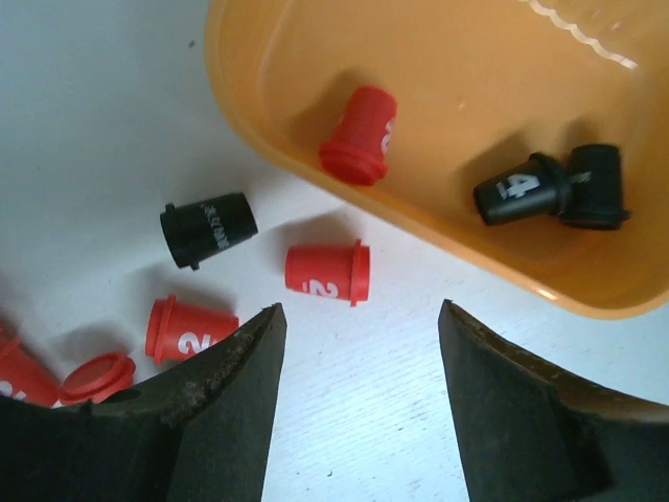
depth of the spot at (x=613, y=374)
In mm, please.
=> Around 261 millimetres.
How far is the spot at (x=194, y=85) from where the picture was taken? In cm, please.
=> Around 21.3 centimetres.
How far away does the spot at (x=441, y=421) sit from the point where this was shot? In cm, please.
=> Around 25.3 centimetres.
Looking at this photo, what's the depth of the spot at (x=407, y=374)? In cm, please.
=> Around 24.7 centimetres.
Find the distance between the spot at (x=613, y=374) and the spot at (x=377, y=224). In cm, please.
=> Around 18.4 centimetres.
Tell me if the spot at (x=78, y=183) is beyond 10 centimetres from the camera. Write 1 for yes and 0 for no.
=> 1
